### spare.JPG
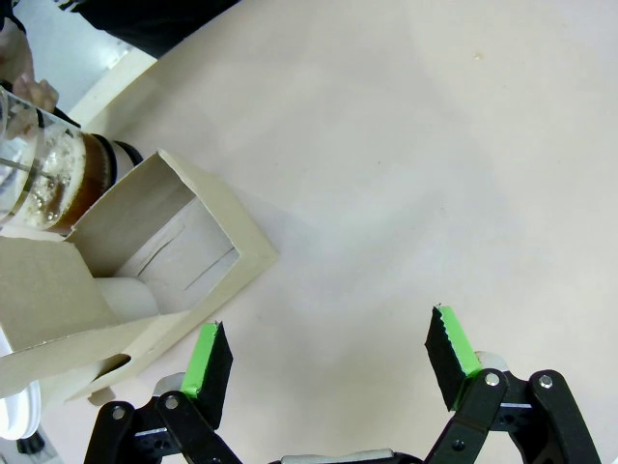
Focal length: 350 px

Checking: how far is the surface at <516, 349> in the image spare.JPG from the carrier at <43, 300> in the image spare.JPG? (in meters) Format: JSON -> {"answer_m": 0.311}
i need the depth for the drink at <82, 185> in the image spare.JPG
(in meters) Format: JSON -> {"answer_m": 0.218}
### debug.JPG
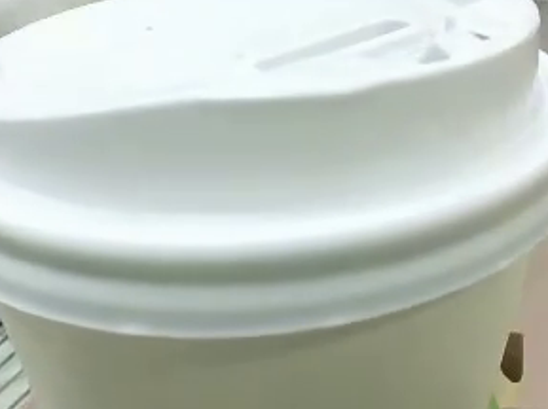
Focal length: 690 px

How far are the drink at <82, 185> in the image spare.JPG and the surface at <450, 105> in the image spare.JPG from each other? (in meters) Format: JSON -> {"answer_m": 0.292}
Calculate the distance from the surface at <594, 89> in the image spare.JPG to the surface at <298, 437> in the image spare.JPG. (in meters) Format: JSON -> {"answer_m": 0.415}
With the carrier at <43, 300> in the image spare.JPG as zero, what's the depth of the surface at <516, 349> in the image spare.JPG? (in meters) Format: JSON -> {"answer_m": 0.099}
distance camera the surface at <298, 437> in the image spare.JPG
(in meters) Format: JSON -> {"answer_m": 0.250}
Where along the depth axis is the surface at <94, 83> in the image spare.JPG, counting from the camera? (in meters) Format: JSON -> {"answer_m": 1.307}
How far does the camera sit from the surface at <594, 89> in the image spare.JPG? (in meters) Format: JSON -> {"answer_m": 0.235}
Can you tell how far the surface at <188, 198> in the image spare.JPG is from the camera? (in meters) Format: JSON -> {"answer_m": 0.279}
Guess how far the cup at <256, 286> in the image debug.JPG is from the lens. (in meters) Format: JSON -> {"answer_m": 0.060}
